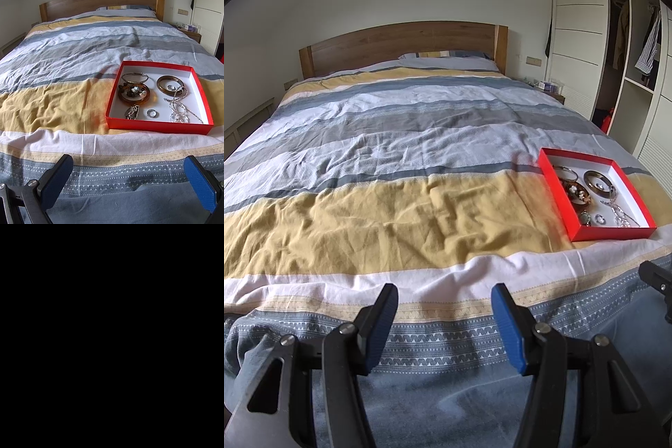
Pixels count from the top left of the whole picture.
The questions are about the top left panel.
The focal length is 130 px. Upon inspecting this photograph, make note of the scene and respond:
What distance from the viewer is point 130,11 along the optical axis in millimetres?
1230

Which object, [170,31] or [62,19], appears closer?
[170,31]

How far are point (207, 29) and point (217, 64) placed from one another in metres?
1.345

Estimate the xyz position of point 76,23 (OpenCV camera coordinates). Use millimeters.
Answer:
(-432, -1002, 1187)

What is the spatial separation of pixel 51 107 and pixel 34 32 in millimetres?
1586

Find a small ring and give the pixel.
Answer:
[152,113]

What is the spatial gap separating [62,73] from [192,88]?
401mm

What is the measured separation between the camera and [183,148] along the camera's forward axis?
0.625 feet

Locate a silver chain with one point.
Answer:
[178,109]

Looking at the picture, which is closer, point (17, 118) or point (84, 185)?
point (84, 185)

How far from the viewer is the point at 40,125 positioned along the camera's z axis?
0.263 m

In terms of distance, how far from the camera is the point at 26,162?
0.202 metres

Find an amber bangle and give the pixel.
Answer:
(170, 84)

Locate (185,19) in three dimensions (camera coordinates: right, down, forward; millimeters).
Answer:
(1076, -1477, 1414)

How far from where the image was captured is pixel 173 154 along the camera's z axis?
185mm

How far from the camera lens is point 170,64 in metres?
0.321

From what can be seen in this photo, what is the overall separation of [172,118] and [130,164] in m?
0.134

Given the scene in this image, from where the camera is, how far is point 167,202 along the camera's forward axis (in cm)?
11.5

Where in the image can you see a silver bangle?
[135,77]

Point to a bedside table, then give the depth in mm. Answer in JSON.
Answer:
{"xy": [189, 33], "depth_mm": 1274}

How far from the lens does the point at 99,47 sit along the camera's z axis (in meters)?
0.519

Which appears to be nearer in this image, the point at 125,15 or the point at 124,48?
the point at 124,48

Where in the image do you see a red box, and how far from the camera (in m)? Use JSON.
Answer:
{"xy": [159, 125], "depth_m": 0.211}
